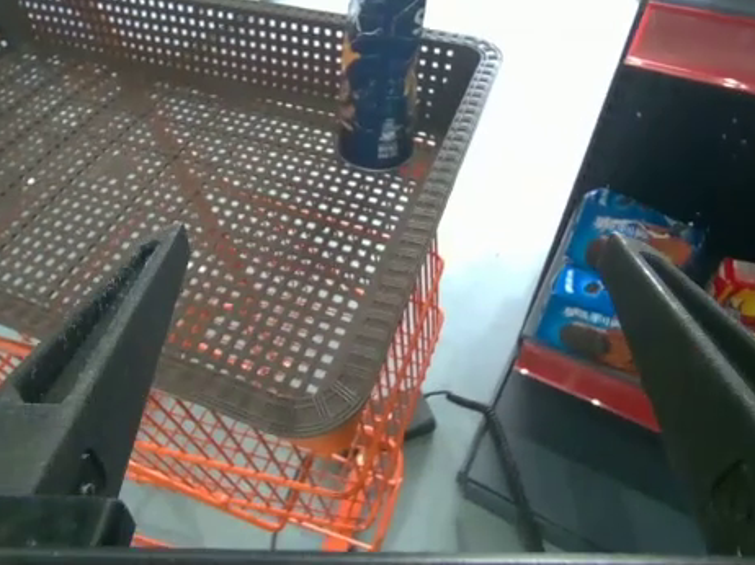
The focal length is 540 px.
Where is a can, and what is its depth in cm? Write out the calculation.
Position in the image: (363, 129)
Endpoints: (342, 68), (415, 74)
Size in pixels = sqrt((415 - 342)**2 + (74 - 68)**2) = 73 px
Real size ~ 5.0 cm
Depth = focal length * real size / size in pixels = 540 * 5.0 / 73 = 37.0 cm
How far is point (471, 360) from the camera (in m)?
1.15
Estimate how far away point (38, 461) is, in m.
0.07
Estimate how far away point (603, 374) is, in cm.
59.5
